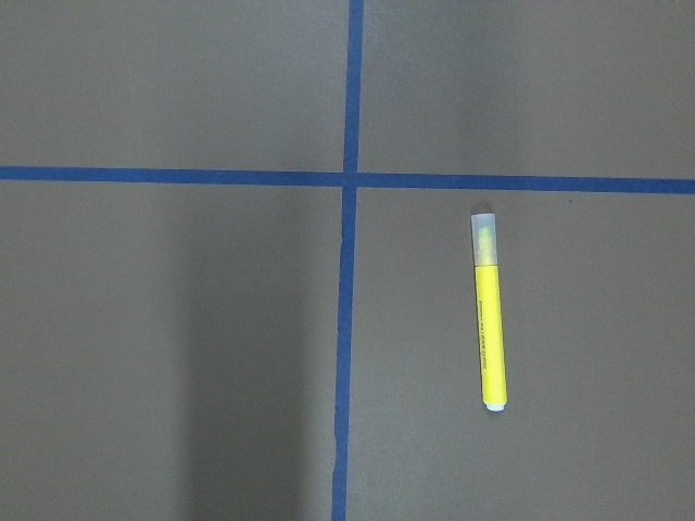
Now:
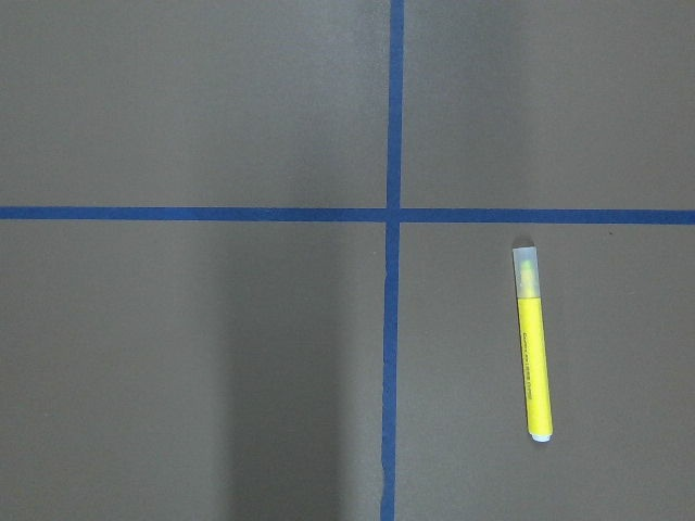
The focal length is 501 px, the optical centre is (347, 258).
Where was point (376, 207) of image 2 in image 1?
[332, 171]
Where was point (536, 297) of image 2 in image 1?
[494, 265]
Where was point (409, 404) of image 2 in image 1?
[364, 373]
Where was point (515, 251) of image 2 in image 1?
[473, 218]
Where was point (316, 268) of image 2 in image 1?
[270, 234]
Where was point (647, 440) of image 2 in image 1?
[601, 409]
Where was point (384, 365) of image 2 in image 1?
[339, 333]
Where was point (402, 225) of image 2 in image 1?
[359, 190]
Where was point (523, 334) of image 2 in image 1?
[480, 302]
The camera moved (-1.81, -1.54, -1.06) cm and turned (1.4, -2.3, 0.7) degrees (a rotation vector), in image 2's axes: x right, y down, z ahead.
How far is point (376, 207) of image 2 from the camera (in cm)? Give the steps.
In image 1: (332, 171)
Lens distortion: small
Corrected for the turn = (332, 171) rotated by (-1.4, 2.3, -0.7) degrees = (351, 184)
Disparity in x = 351 - 376 = -25 px
Pixels from centre = 351 - 347 = 4 px
Depth = (focal length × move right - pixels from centre × move ahead) / disparity = (501 × (-1.81) - 4 × (-1.06)) / (-25) = (-906.81 - (-4.24)) / (-25) = -902.57 / (-25) = 36.1 cm
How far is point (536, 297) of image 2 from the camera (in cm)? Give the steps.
In image 1: (494, 265)
Lens distortion: small
Corrected for the turn = (494, 265) rotated by (-1.4, 2.3, -0.7) degrees = (516, 275)
Disparity in y = 275 - 297 = -22 px
Pixels from centre = 275 - 258 = 17 px
Depth = (focal length × move down - pixels from centre × move ahead) / disparity = (501 × (-1.54) - 17 × (-1.06)) / (-22) = (-771.54 - (-18.02)) / (-22) = -753.52 / (-22) = 34.3 cm
